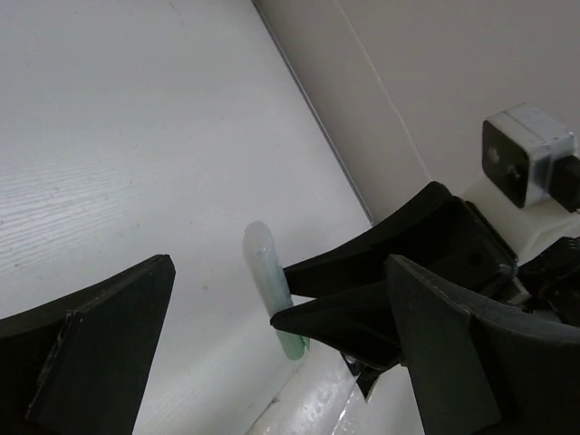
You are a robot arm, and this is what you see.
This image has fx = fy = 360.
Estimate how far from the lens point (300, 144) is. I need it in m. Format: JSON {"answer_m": 0.708}
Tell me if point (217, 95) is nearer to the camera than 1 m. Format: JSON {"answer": true}
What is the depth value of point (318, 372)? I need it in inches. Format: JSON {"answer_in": 19.8}
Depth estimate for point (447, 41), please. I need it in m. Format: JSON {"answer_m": 0.673}
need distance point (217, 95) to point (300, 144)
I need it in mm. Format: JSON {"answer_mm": 198}
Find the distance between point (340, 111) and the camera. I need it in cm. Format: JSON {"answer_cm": 83.0}
